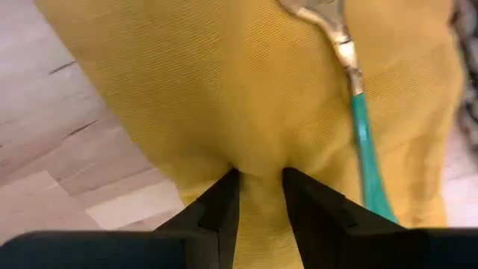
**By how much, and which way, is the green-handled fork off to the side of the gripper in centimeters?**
right: 1.9 cm

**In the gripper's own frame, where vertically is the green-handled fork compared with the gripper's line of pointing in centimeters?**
up: 6.8 cm

